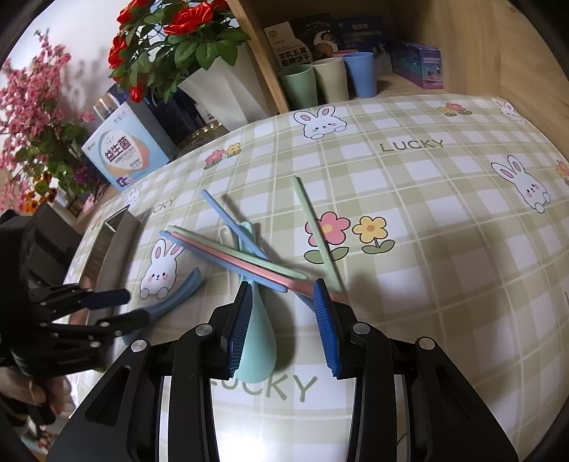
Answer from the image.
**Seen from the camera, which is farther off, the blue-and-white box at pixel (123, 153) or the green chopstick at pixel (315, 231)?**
The blue-and-white box.

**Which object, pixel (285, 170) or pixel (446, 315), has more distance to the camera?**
Pixel (285, 170).

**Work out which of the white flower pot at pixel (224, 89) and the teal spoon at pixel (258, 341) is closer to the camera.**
The teal spoon.

